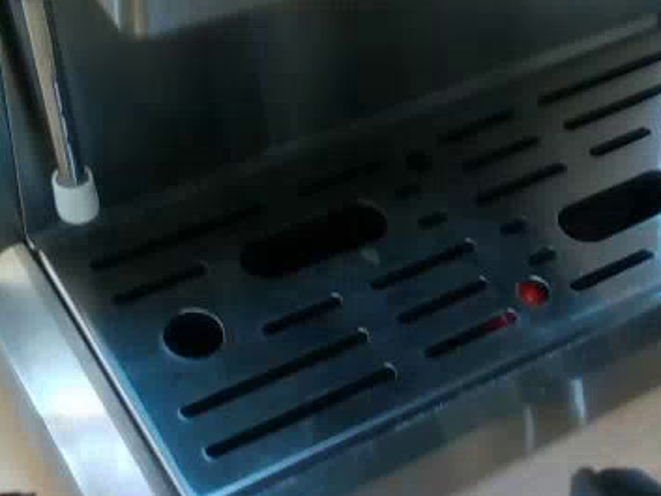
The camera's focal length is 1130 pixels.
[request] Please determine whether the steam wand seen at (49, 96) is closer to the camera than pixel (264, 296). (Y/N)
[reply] Y
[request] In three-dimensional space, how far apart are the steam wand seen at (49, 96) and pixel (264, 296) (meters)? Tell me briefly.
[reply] roughly 0.096 m
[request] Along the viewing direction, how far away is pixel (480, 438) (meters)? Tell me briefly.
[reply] Around 0.356 m.
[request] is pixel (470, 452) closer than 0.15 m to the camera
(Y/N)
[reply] N
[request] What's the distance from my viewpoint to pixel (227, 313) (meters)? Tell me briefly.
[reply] It's about 0.361 m away.
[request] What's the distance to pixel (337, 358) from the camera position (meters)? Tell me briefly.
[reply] About 0.356 m from the camera.
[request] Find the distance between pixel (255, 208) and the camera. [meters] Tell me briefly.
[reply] The depth is 0.393 m.
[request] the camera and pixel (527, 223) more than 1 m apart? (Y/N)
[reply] N
